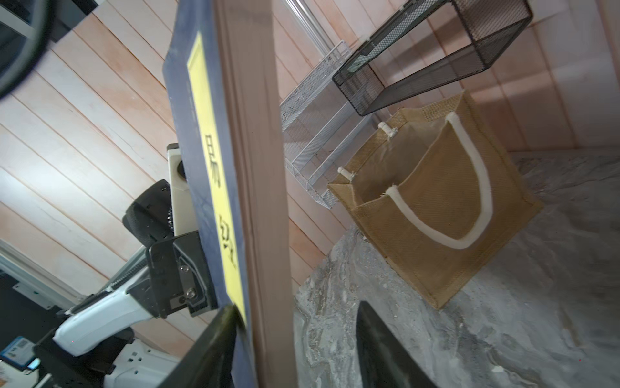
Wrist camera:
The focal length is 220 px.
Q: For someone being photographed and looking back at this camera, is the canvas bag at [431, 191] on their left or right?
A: left
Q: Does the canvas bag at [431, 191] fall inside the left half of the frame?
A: no
